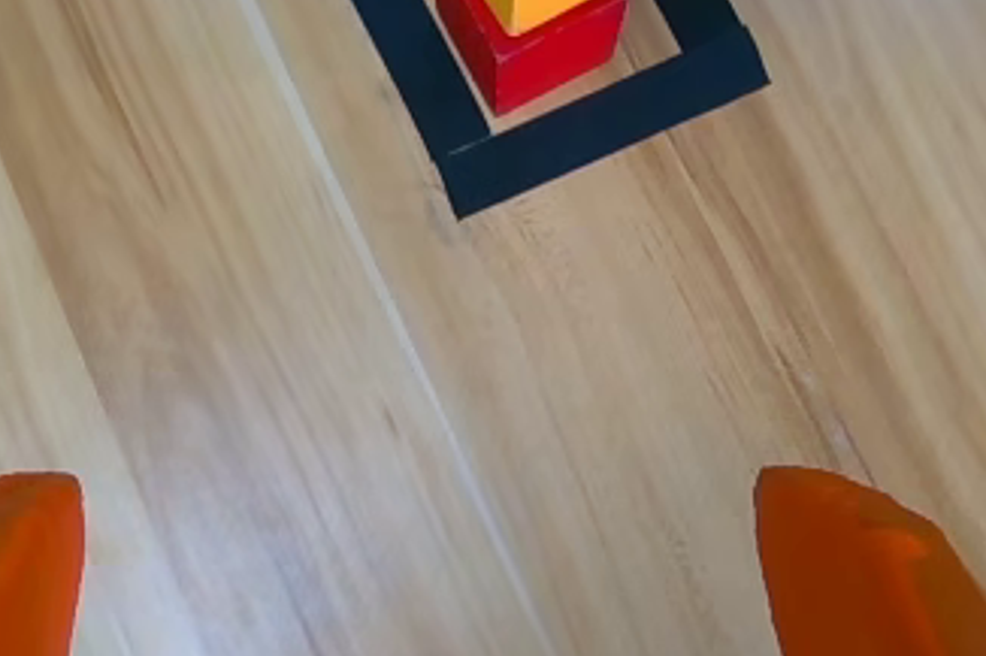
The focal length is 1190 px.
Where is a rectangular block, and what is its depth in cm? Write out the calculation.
Location: (512, 71)
Edge pixels: (442, 20), (607, 61)
Apparent span = √((607 − 442)² + (61 − 20)²) = 170 px
Physical span ≈ 5.0 cm
Distance from the camera = focal length × physical span ÷ apparent span = 1190 × 5.0 ÷ 170 = 35.0 cm
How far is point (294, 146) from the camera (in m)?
0.361
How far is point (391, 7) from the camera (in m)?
0.364
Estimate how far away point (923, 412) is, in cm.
33.9
